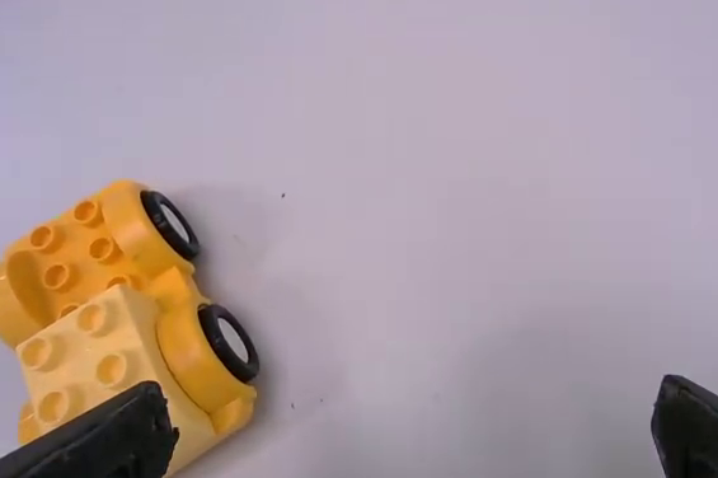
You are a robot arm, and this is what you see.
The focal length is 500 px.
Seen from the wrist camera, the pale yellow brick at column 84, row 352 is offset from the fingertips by 87 mm to the left.
